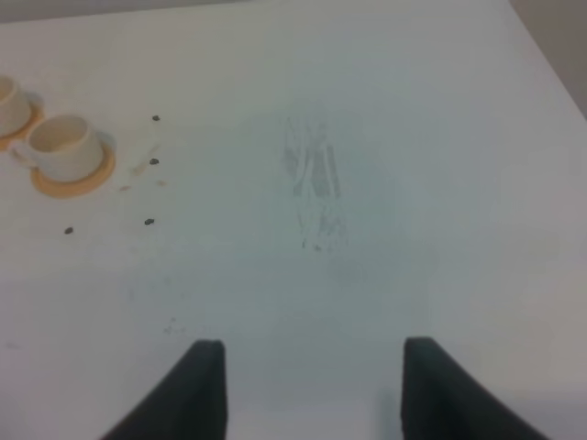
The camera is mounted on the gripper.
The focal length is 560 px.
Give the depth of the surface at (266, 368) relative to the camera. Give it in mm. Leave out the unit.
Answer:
386
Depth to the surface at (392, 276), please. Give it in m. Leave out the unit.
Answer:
0.431
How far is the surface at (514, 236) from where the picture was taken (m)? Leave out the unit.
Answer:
0.452
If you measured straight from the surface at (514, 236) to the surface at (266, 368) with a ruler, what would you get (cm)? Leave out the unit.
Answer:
22.4
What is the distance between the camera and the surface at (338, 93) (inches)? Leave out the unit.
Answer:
22.5
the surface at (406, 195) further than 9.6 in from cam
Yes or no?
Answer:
Yes.
